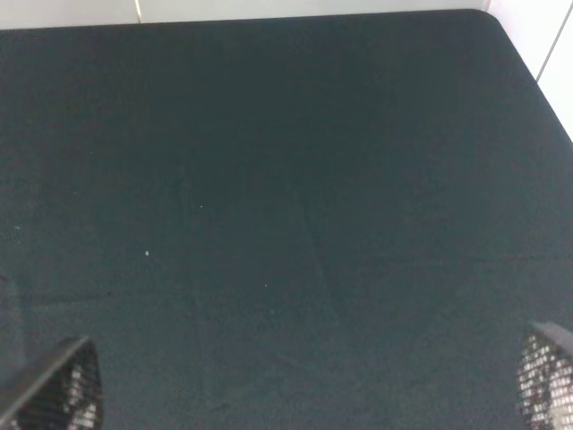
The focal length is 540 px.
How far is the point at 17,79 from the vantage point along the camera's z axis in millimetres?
563

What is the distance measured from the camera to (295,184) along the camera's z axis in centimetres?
48.7

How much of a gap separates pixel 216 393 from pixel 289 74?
1.163ft

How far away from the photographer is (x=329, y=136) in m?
0.528

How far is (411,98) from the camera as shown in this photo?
570 mm

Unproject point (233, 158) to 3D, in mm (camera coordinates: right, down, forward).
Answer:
(-51, -53, 504)

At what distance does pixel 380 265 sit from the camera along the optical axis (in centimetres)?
43.4

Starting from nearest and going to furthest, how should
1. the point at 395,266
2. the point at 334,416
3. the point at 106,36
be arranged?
the point at 334,416 < the point at 395,266 < the point at 106,36

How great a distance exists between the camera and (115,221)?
17.79 inches

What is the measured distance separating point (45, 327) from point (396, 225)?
0.281 metres

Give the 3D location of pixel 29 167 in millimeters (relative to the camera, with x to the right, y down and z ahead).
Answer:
(-228, -43, 487)

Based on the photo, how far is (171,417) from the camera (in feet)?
1.157

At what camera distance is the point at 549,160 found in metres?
0.518

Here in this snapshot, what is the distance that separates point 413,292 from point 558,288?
11.4 centimetres

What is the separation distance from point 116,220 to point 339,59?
30.9cm

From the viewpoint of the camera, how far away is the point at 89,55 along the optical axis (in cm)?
59.4

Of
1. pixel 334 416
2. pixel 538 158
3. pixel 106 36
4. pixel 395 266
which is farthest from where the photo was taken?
pixel 106 36

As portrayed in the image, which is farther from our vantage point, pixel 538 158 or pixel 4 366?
pixel 538 158

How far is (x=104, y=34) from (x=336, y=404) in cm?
48.2

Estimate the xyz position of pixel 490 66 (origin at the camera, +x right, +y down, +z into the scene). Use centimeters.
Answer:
(22.4, -16.6, 61.2)

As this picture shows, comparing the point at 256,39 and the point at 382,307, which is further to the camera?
the point at 256,39

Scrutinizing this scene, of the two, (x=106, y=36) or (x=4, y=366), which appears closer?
(x=4, y=366)

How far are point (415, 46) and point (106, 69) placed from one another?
0.345 m
